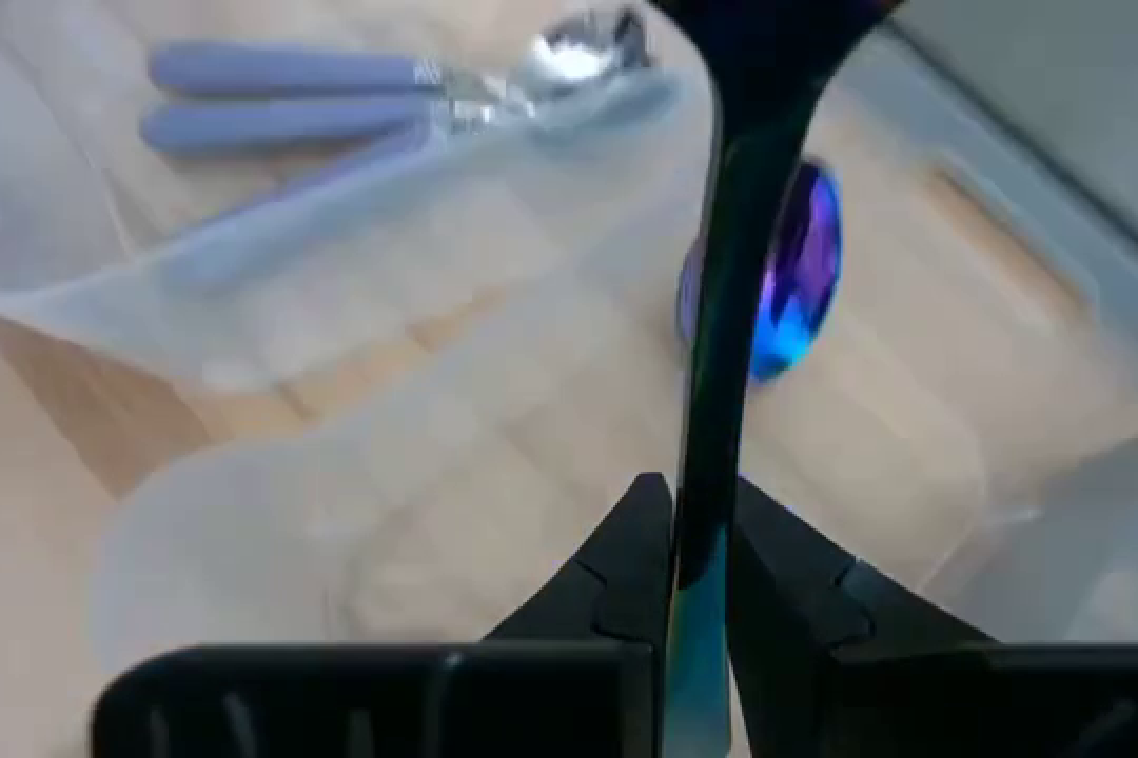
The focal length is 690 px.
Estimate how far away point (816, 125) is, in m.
0.248
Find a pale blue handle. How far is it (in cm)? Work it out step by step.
Pixel: (188, 127)
Edge pixels: (142, 130), (426, 120)
Apparent size = sqrt((426 - 142)**2 + (130 - 120)**2) = 284 px
Physical size ~ 8.6 cm
Depth = focal length * physical size / apparent size = 690 * 8.6 / 284 = 20.9 cm
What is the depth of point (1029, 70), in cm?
27.1
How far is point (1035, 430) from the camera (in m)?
0.219
